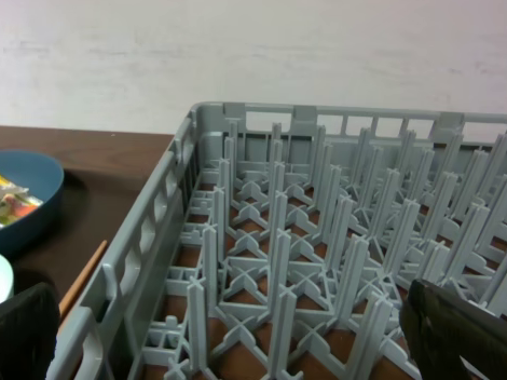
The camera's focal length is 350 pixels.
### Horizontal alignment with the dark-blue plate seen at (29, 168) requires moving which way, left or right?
left

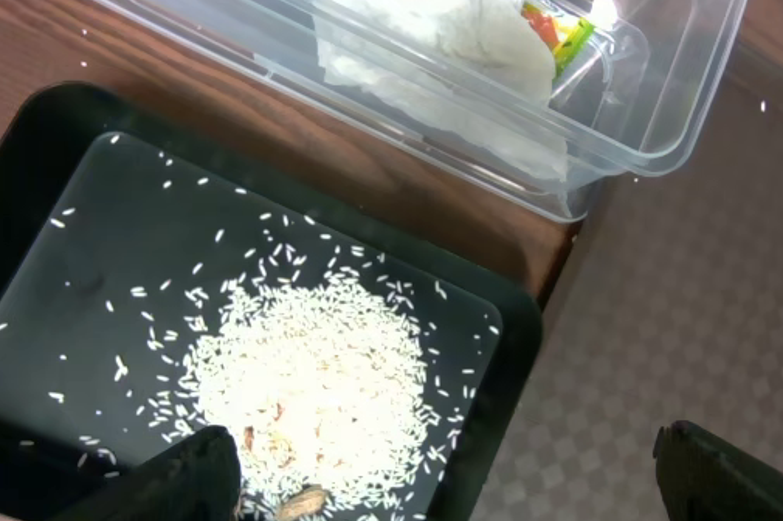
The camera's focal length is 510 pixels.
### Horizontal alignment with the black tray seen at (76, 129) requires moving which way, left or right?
left

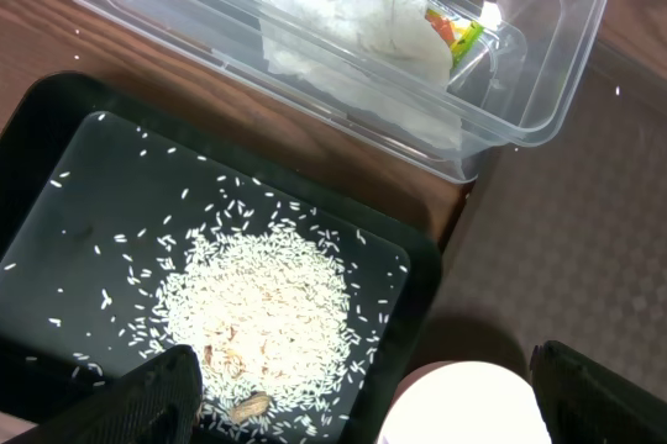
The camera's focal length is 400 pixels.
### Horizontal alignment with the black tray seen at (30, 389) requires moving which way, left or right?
left

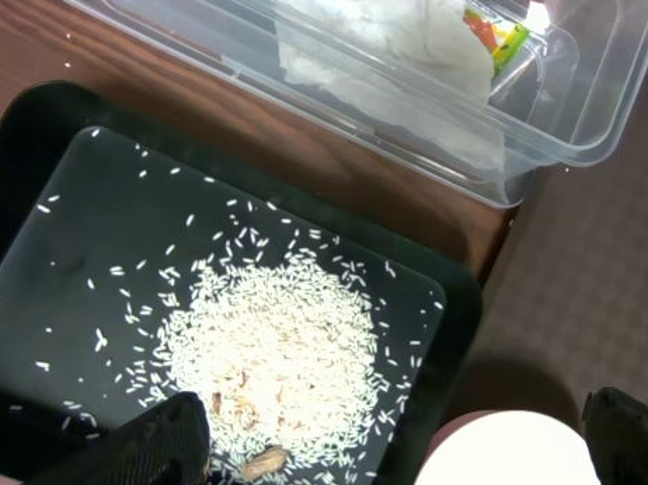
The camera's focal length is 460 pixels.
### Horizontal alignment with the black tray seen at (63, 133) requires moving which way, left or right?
left

